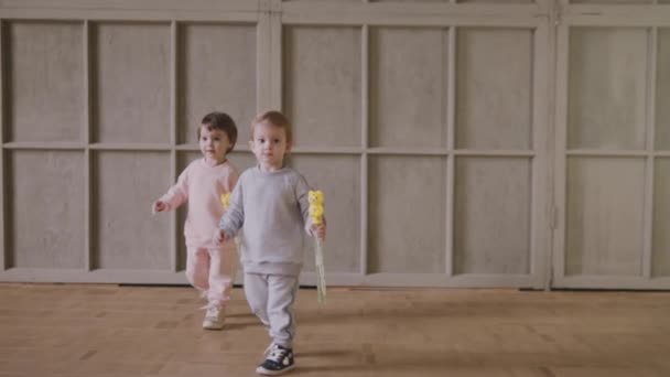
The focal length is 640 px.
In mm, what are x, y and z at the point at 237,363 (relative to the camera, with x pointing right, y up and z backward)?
(-355, -635, -2338)

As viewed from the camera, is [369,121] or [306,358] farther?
[369,121]

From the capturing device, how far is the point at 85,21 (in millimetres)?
3600

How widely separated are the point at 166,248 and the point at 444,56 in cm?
193

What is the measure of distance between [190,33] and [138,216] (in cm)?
109

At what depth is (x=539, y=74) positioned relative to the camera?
3.60m

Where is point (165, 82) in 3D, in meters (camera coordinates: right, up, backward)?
(-0.96, 0.60, -3.65)

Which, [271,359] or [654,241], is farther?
[654,241]

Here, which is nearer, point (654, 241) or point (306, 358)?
point (306, 358)

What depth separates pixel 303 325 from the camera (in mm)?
2904

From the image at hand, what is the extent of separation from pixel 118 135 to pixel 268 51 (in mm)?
984

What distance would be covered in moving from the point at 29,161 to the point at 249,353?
6.70 feet

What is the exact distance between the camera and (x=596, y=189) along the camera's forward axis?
3654 millimetres

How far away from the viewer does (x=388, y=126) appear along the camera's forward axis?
366 centimetres

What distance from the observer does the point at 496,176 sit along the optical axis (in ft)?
12.0

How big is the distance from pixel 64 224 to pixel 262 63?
4.82 feet

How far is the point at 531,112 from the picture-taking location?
3.66 meters

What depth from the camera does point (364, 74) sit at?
142 inches

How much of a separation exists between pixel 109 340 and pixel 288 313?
81 centimetres

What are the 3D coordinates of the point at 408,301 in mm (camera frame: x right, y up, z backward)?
(389, -599, -3410)

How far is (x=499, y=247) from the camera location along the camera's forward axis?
3689 mm
